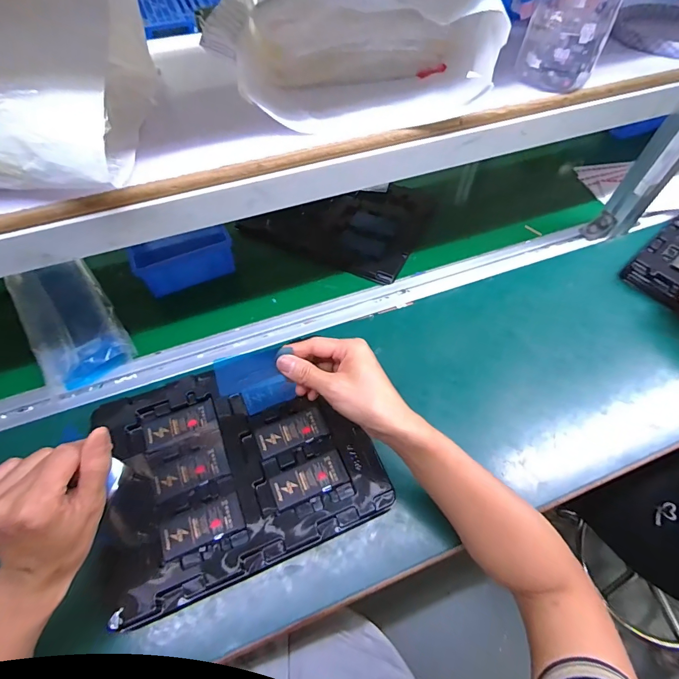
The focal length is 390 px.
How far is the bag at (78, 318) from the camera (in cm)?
53.8
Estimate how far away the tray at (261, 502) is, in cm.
41.9
